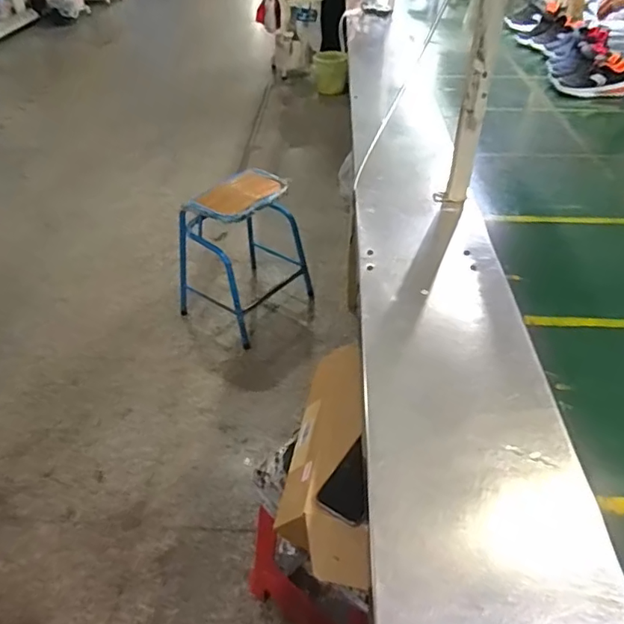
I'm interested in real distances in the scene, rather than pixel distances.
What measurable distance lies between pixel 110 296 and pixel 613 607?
186.0 cm

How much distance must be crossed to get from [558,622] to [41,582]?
1.13 m

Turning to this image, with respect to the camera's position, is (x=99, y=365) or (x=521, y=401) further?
(x=99, y=365)

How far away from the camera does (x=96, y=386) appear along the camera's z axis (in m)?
1.62

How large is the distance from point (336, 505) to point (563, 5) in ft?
7.89

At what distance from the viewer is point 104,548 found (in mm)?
1202

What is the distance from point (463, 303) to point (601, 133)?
1222 mm

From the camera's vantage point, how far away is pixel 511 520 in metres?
0.60

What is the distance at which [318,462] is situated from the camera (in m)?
0.79

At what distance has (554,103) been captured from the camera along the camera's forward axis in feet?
5.56

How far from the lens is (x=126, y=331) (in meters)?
1.81

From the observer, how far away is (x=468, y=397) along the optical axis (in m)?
0.76

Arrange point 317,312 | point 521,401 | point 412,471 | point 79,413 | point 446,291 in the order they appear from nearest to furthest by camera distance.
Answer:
point 412,471, point 521,401, point 446,291, point 79,413, point 317,312

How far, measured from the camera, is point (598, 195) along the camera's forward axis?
1.19 m

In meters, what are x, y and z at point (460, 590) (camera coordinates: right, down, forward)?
(0.157, 0.297, 0.538)

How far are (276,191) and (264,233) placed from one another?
0.38 meters

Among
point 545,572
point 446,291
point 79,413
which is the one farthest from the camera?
point 79,413

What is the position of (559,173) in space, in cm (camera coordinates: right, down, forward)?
(57.8, -32.0, 123.0)

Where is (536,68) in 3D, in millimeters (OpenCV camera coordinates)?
(848, -915, 1996)

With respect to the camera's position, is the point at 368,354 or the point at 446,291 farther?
the point at 446,291

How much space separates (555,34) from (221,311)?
1605mm

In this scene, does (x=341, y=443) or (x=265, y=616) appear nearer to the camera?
(x=341, y=443)

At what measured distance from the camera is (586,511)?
1.969ft
